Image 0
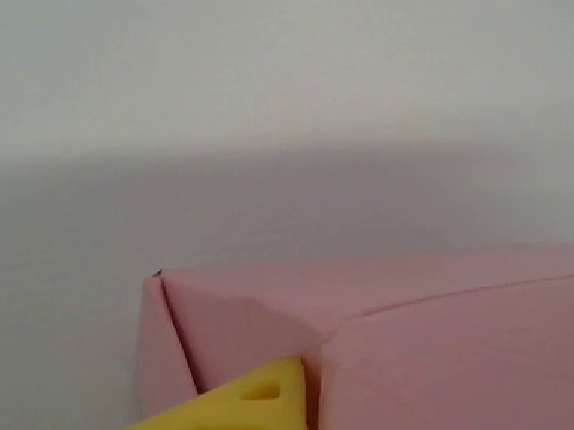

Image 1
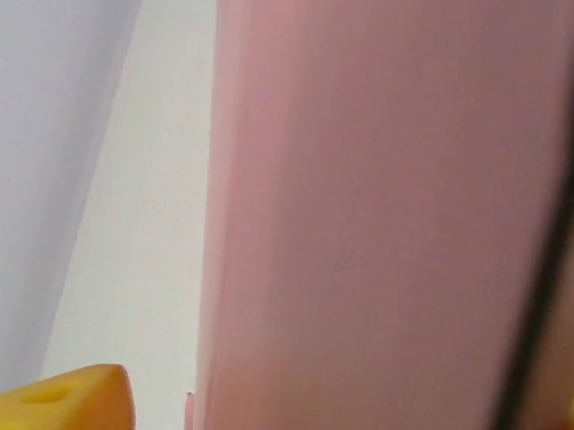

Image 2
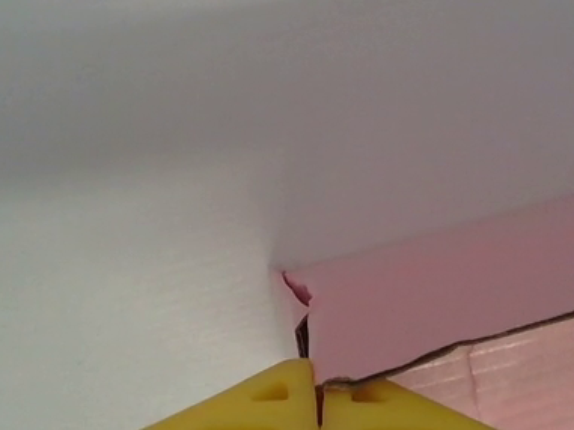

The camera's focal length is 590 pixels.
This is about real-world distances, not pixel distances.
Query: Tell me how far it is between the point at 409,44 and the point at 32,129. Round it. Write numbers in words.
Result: Fourteen centimetres.
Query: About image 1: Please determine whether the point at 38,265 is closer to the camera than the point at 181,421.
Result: No.
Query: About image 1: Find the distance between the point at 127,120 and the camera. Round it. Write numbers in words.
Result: Fifty centimetres.
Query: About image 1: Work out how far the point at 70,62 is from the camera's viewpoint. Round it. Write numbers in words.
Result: Fifty-six centimetres.
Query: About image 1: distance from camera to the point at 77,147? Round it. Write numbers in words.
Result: Fifty-seven centimetres.
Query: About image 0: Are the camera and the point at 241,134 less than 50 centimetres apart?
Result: Yes.
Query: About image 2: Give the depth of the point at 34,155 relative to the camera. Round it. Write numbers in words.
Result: Twenty-one centimetres.
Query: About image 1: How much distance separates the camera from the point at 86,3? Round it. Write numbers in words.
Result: Fifty-six centimetres.
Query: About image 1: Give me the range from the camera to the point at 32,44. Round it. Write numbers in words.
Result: Fifty-three centimetres.
